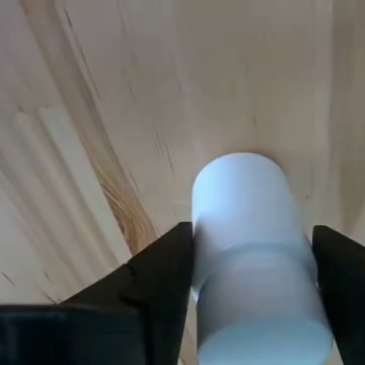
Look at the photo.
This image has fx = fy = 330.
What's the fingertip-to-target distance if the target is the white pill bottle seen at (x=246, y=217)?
0.014 meters

